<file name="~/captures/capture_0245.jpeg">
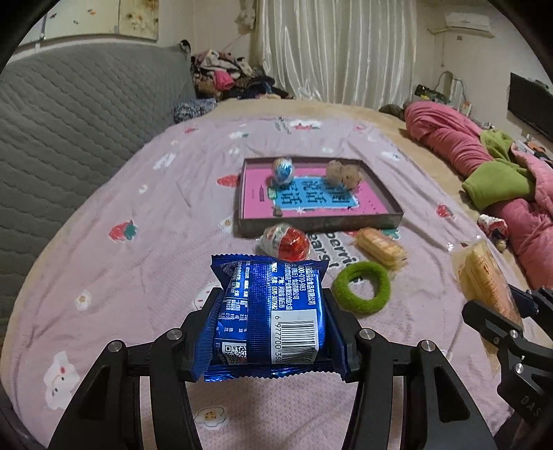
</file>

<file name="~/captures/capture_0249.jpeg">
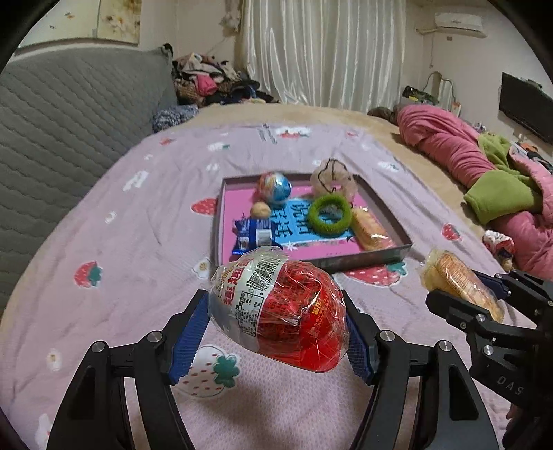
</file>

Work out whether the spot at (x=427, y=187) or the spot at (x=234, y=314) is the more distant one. the spot at (x=427, y=187)
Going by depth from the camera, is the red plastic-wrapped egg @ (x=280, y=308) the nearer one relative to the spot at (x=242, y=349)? yes
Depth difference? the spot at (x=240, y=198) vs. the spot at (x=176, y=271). around 0.139 m
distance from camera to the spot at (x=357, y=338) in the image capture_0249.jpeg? around 0.078 m
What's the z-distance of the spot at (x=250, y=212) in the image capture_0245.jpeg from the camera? around 0.385 m
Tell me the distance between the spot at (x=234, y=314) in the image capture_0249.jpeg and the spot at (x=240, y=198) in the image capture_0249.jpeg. around 0.351 m
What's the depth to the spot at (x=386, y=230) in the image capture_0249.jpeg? around 0.357 m
